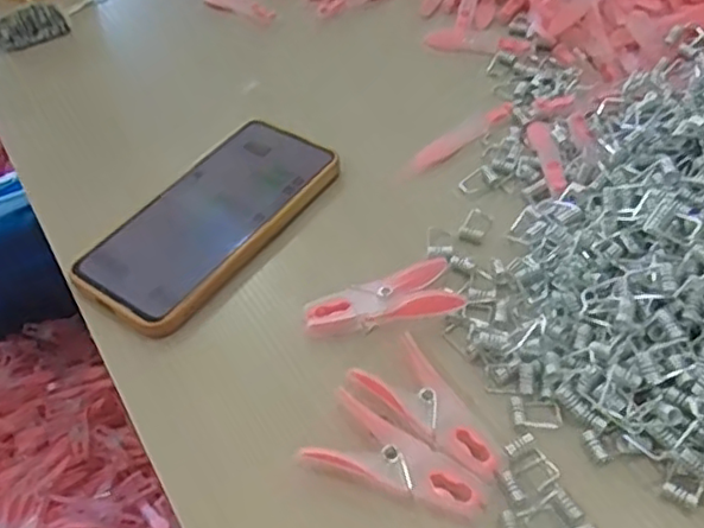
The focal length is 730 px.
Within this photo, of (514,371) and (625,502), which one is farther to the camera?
(514,371)

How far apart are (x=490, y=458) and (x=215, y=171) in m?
0.234

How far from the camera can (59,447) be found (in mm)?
876

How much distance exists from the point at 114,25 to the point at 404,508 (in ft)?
1.639

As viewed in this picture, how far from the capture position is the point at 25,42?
557 mm

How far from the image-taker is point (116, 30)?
0.631 meters

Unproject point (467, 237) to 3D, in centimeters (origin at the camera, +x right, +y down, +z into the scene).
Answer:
(6.3, -1.4, 40.0)

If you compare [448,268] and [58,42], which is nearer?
[448,268]

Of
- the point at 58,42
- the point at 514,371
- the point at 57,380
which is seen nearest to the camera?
the point at 514,371

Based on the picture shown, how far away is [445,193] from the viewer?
0.431 m

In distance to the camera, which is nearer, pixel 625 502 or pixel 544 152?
pixel 625 502

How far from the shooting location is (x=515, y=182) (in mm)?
427

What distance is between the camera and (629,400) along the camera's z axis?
0.314 metres

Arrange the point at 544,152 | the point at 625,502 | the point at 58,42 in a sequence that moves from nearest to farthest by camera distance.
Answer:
the point at 625,502
the point at 544,152
the point at 58,42

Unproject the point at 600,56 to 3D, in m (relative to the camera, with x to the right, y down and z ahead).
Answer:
(0.167, -0.140, 0.488)

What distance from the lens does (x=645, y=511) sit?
29.9cm

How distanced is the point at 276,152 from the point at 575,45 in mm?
229

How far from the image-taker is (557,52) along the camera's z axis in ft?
1.670

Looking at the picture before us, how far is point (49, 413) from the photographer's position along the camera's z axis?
0.923 m

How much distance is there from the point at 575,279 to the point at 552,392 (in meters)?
0.059

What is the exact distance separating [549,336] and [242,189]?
0.620 feet

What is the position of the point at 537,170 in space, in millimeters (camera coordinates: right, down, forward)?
(110, -56, 429)

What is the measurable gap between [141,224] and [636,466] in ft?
0.914
